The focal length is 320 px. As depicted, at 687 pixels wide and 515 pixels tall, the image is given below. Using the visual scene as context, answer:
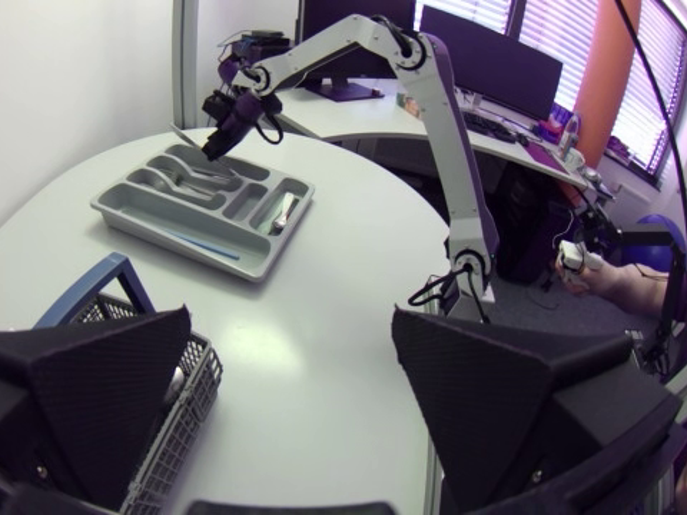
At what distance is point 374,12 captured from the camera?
43.00 inches

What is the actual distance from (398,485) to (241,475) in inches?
7.01

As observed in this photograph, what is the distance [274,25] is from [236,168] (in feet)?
5.341

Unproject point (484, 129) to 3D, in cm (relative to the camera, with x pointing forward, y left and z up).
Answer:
(137.1, -69.9, 58.9)

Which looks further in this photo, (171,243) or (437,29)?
(437,29)

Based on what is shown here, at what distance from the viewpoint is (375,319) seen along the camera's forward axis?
1.582 feet

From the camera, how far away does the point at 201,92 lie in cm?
125.2

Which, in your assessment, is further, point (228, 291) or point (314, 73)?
point (314, 73)

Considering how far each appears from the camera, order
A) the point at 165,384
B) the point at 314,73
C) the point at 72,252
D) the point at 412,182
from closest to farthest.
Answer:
the point at 165,384
the point at 72,252
the point at 314,73
the point at 412,182

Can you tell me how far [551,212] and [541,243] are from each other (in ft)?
0.661

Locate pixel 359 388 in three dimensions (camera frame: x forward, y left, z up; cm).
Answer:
(39.5, -2.5, -16.8)

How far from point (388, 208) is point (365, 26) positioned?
42.3 cm

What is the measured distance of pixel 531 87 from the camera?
141.3 centimetres

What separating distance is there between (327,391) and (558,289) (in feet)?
6.656

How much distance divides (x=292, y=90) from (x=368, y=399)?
129.2 centimetres

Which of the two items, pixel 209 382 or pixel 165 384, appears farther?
pixel 209 382

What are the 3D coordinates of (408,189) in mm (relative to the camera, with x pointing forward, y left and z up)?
(791, -166, 167)

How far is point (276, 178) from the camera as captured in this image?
0.635m

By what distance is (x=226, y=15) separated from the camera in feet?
4.077

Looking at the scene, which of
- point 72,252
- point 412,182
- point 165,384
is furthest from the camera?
point 412,182

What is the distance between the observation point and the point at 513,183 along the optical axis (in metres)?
1.766

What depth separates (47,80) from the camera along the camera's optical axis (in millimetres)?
439

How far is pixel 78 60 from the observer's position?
51.2cm
